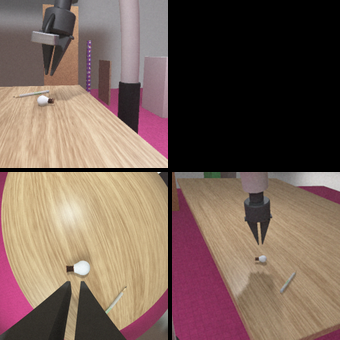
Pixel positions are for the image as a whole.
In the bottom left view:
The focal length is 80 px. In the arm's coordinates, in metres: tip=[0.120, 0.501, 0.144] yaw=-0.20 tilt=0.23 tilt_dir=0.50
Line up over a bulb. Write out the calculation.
Bulb: pixel (79, 268)
Spot straight below the gripper: (73, 271)
Offset right in the image ≈ 0.010 m
Offset up in the image ≈ 0.006 m
Image right, in the arm's axes = (cos(yaw), sin(yaw)) = (cos(-0.20), sin(-0.20)) = (0.980, -0.199)
Image up, in the arm's axes = (-sin(yaw), cos(yaw)) = (0.199, 0.980)
Move = offset right * image right + offset up * image up = 0.010 * (0.980, -0.199) + 0.006 * (0.199, 0.980) = (0.011, 0.004) m
Target = tip + move = (0.120, 0.501) + (0.011, 0.004) = (0.131, 0.505) m
Length of the move = sqrt(0.011^2 + 0.004^2) = 0.012 m
Lined up already (within 0.02 m)? 0.012 < 0.02, so yes
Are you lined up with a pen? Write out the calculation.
Pen: pixel (115, 301)
Spot straight below the gripper: (73, 271)
Offset right in the image ≈ 0.099 m
Offset up in the image ≈ -0.094 m
Image right, in the arm's axes = (cos(yaw), sin(yaw)) = (cos(-0.20), sin(-0.20)) = (0.980, -0.199)
Image up, in the arm's axes = (-sin(yaw), cos(yaw)) = (0.199, 0.980)
Move = offset right * image right + offset up * image up = 0.099 * (0.980, -0.199) + (-0.094) * (0.199, 0.980) = (0.078, -0.112) m
Target = tip + move = (0.120, 0.501) + (0.078, -0.112) = (0.198, 0.389) m
Length of the move = sqrt(0.078^2 + (-0.112)^2) = 0.136 m
Lined up (within 0.02 m)? 0.136 >= 0.02, so no
